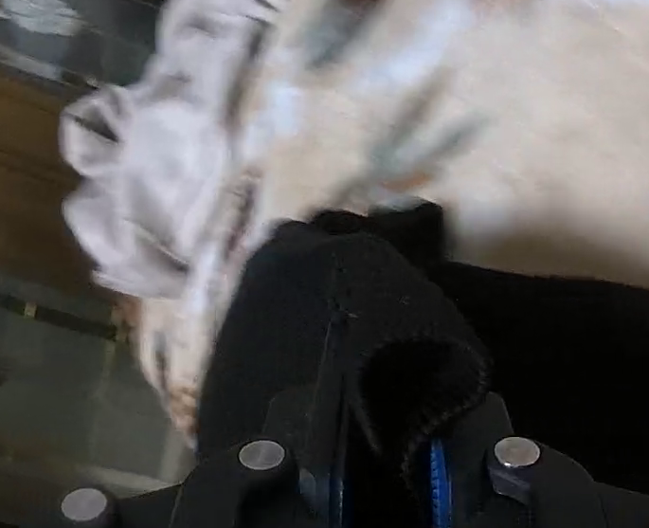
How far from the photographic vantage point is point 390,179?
11.58 inches

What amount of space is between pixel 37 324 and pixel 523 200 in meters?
1.282

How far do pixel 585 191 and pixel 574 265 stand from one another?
24 millimetres

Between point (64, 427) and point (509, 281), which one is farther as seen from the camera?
point (64, 427)

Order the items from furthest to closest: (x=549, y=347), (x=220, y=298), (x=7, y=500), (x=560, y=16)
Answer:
1. (x=7, y=500)
2. (x=220, y=298)
3. (x=560, y=16)
4. (x=549, y=347)

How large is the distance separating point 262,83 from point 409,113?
0.252 m

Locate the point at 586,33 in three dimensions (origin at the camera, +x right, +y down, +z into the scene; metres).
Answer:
(0.094, -0.082, 0.184)

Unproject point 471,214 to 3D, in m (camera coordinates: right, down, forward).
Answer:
(0.058, -0.019, 0.226)

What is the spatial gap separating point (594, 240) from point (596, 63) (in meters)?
0.064

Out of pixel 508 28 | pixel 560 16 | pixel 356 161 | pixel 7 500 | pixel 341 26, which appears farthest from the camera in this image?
pixel 7 500

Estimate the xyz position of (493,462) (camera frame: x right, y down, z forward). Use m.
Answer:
(0.024, 0.030, 0.080)

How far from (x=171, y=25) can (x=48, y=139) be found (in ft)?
1.815

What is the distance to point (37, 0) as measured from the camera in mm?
1136

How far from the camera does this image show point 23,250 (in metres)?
1.202

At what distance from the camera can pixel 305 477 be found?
8.2 centimetres

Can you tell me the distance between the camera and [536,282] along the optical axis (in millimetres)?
147

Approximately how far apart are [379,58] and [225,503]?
311 mm

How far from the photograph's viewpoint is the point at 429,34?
294 millimetres

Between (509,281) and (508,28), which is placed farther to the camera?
(508,28)

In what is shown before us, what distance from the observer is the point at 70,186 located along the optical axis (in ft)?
4.052

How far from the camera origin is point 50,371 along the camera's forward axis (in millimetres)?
1260

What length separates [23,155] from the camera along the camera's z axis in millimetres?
1177
